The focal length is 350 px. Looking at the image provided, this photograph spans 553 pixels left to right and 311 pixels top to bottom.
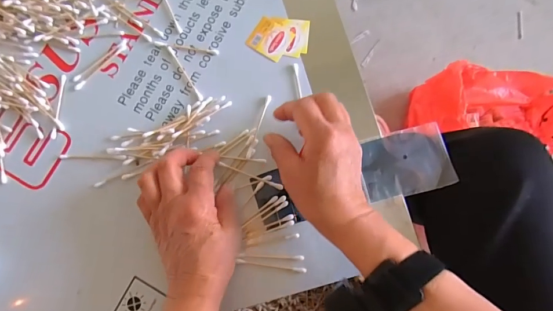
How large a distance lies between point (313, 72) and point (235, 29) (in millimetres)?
102

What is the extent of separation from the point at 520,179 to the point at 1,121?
20.80 inches

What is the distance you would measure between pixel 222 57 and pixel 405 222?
262mm

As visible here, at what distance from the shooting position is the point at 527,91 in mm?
687

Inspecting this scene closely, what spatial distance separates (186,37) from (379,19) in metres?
0.656

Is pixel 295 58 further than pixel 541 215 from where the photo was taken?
Yes

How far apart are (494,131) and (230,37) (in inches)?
11.65

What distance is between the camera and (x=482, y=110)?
0.765 meters

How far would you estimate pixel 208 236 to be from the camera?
0.292 meters

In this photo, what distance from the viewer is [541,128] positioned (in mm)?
694

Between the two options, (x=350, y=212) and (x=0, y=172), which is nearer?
(x=350, y=212)

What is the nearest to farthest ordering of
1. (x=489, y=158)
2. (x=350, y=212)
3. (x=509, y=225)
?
(x=350, y=212), (x=509, y=225), (x=489, y=158)

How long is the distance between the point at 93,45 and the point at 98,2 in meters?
0.050

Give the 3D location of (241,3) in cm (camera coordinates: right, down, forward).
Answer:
(-4.1, -17.4, 39.7)

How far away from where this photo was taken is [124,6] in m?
0.394

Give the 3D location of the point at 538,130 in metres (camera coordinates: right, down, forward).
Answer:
(0.515, -0.050, 0.701)

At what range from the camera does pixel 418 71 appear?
2.812ft

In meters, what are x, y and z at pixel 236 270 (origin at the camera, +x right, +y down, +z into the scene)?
(-0.041, 0.117, 0.352)

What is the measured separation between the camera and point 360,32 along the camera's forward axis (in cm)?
87.8

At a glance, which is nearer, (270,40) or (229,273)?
(229,273)

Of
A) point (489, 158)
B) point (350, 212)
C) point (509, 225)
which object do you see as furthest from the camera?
point (489, 158)

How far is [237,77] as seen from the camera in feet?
1.250

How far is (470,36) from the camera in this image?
2.894 feet
